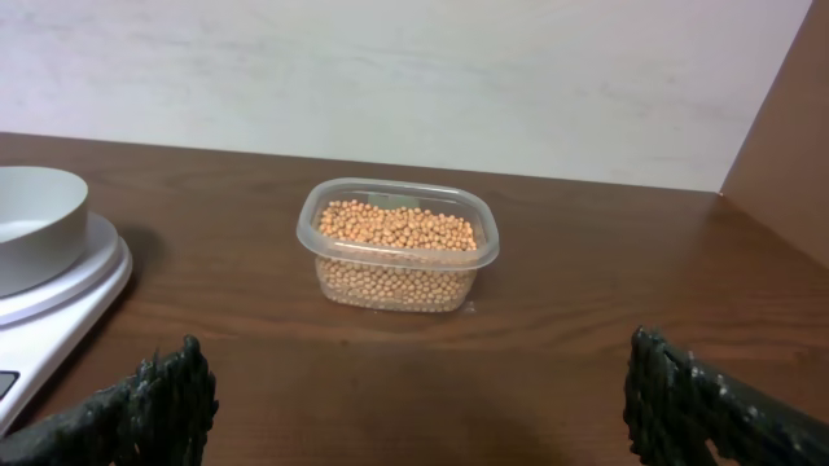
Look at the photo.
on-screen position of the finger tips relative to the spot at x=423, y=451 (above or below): Above.
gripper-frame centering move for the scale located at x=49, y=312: Left: 24 centimeters / down: 10 centimeters.
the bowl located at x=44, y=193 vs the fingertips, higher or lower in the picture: Higher.
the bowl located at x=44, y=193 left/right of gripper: Left.
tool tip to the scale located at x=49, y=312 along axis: 16 centimeters.
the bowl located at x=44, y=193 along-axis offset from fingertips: 23 centimeters.
